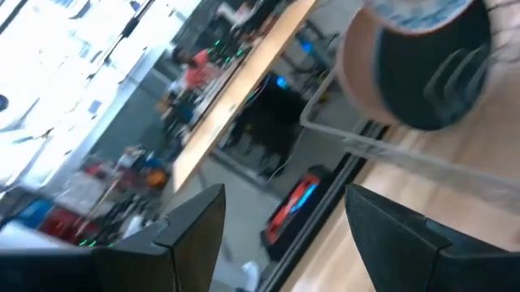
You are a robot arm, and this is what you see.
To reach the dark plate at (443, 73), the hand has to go right.
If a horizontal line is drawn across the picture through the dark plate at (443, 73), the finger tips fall below it.
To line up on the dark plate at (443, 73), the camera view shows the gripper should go up.
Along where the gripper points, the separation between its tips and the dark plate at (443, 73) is 26.9 cm.
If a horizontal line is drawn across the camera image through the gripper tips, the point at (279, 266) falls below it.
